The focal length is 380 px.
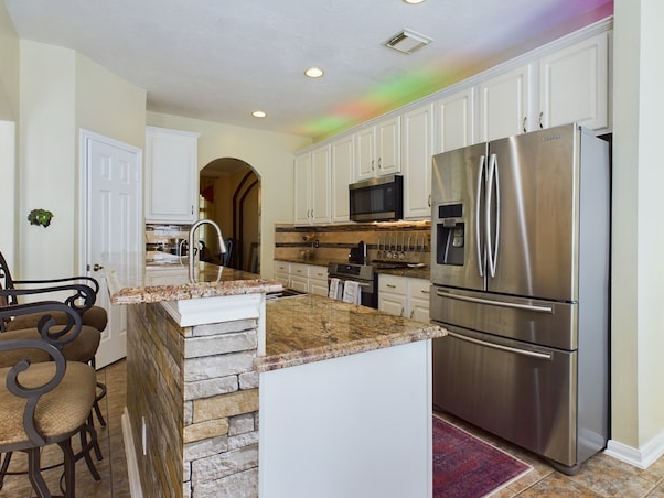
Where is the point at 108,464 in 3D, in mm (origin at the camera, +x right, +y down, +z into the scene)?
(-1180, 1139, 2043)

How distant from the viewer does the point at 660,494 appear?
5.90ft

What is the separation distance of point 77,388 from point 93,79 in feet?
10.2

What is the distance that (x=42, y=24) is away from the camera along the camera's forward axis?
269cm

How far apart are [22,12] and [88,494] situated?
2.98m

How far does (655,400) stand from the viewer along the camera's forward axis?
7.03 ft

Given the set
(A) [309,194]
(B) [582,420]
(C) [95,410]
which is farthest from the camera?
(A) [309,194]

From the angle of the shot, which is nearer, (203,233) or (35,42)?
(35,42)

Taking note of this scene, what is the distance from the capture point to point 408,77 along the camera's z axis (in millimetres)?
3531

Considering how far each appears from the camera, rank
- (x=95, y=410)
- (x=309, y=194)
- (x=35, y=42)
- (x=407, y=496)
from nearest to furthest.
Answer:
(x=407, y=496) → (x=95, y=410) → (x=35, y=42) → (x=309, y=194)

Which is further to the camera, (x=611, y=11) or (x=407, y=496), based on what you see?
(x=611, y=11)

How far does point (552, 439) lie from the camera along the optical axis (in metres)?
1.99

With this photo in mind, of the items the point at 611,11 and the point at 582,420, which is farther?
the point at 611,11

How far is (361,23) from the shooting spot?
261 cm

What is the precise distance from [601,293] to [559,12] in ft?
6.11

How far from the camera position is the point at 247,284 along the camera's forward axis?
919mm

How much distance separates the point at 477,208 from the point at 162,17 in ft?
7.94

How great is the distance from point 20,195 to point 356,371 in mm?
3157

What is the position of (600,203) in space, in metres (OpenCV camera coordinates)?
(1.43, -0.24, 2.04)

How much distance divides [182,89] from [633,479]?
14.7ft

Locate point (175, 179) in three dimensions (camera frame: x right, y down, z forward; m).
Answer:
(-1.79, -0.81, 4.38)

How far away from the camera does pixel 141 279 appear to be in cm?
99

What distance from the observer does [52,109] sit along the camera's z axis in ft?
9.96
